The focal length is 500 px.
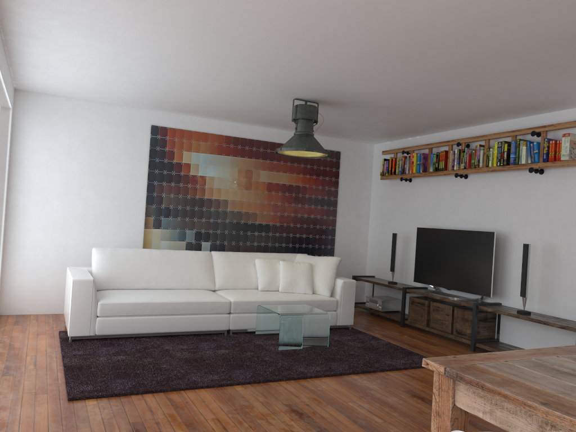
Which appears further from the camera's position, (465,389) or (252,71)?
(252,71)

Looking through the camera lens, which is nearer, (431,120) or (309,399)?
(309,399)

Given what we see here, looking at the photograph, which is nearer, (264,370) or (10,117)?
(264,370)

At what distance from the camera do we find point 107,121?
5.96 metres

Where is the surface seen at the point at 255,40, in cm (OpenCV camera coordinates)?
(-23, -124, 353)

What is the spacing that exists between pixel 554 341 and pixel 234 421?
11.2 feet

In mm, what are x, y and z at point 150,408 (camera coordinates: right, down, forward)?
(-873, 1223, 3167)

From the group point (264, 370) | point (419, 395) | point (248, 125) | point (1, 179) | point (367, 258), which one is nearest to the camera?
point (419, 395)

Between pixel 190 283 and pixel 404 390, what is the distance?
267 cm

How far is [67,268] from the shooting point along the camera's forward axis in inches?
210

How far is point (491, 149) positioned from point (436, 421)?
4157 mm

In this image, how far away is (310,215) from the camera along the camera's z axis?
23.6ft

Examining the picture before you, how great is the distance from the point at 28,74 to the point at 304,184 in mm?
3703

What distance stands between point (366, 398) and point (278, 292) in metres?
2.29

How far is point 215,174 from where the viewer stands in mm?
6556

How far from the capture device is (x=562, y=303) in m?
4.78

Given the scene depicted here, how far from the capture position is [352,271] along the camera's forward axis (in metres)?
7.56

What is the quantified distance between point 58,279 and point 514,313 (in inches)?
195

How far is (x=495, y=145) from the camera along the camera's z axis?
5.41 meters

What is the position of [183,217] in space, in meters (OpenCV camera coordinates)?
(-1.34, 0.02, 6.38)

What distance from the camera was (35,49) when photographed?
13.4 ft

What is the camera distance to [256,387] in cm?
369

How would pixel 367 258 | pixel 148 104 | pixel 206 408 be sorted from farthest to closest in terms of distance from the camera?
pixel 367 258, pixel 148 104, pixel 206 408
